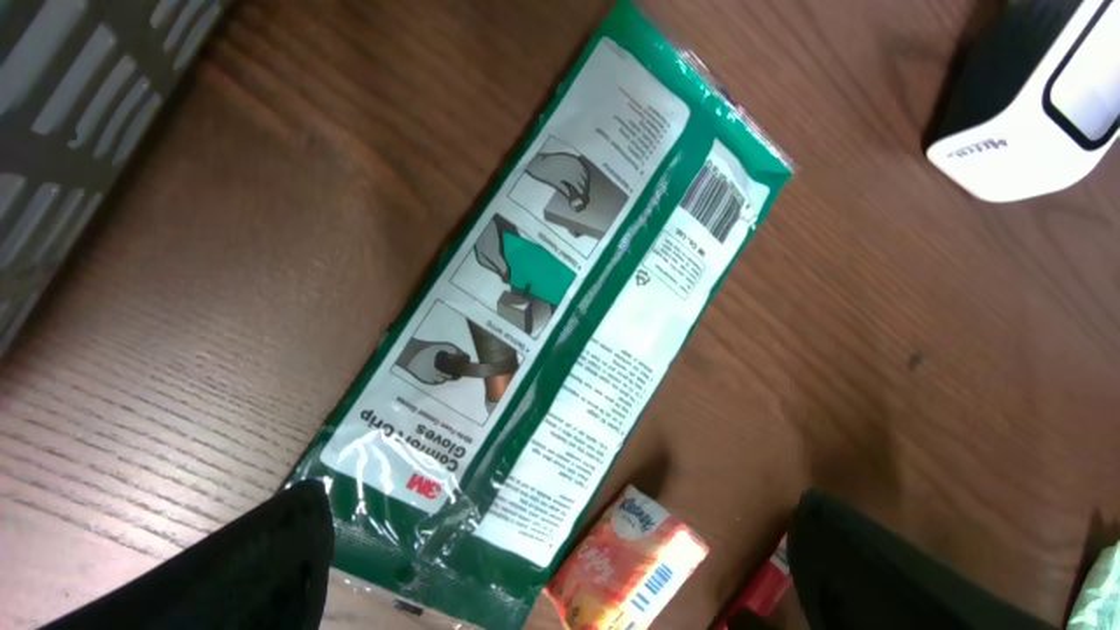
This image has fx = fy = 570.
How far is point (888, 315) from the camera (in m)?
0.384
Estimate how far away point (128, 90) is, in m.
0.171
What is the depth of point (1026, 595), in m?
0.471
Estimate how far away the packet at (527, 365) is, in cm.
28.6
